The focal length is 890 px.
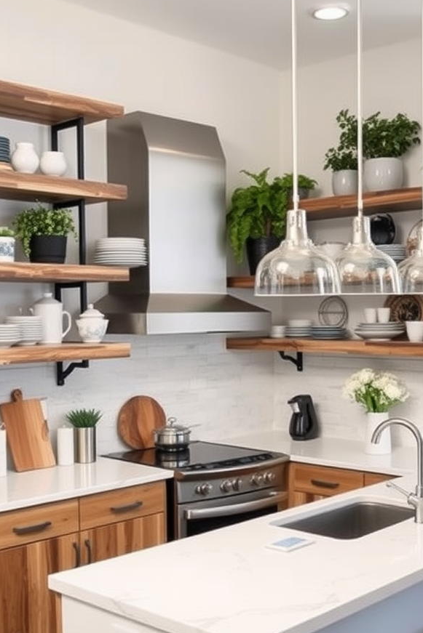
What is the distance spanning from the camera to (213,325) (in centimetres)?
461

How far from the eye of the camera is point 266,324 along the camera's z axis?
4909mm

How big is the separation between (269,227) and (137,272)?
910 millimetres

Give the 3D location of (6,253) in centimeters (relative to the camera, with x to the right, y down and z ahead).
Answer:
(-87, -26, 384)

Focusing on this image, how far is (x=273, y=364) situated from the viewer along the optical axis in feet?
18.5

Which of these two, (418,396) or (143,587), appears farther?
(418,396)

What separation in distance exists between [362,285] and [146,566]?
1.03 meters

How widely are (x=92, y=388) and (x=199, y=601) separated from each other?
2.56 m

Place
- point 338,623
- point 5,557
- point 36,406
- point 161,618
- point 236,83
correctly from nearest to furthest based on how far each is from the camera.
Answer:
point 161,618
point 338,623
point 5,557
point 36,406
point 236,83

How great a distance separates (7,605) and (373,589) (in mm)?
1951

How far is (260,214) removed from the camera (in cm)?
495

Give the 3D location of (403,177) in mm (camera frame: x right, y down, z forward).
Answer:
(1052, -756, 4905)

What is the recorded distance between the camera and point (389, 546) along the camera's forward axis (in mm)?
2573

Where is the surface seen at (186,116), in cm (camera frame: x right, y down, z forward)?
(-14, -111, 509)

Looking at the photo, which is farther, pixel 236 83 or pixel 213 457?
pixel 236 83

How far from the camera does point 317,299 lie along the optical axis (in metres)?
5.40

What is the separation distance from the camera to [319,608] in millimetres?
2037

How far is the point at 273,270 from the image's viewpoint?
2508 mm

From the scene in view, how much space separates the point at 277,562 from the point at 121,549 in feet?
5.50

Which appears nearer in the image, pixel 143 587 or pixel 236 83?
pixel 143 587

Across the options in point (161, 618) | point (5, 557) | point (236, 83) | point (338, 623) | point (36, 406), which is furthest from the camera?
point (236, 83)

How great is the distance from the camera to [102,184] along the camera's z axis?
13.7 ft

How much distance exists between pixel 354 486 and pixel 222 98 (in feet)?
7.87
